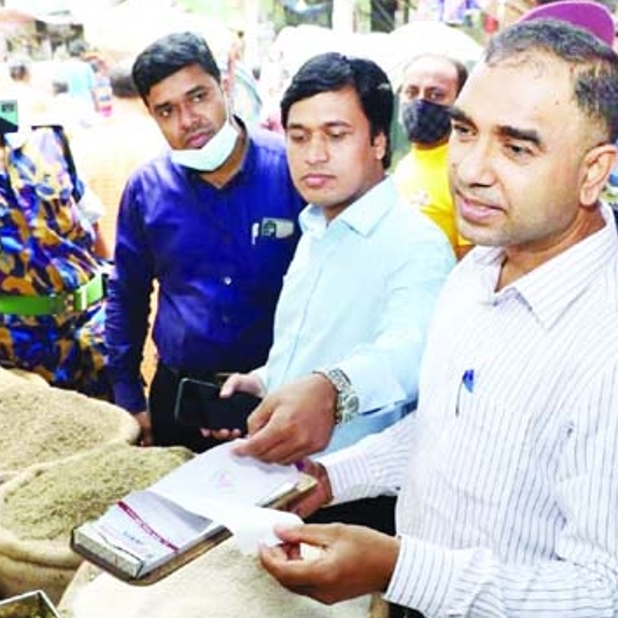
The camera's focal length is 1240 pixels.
Question: Which one is less deep in the scene, the man holding mobile phone at column 346, row 280 or the man wearing face mask at column 196, row 241?
Answer: man holding mobile phone

Question: Order the point at column 257, row 208 and the point at column 494, row 199 by distance to the camera: which is closest?
Answer: point at column 494, row 199

Question: How far into the scene is the point at column 322, row 323, counting from the camera? (Unit: meters) Leave out the unit.
Answer: 2.23

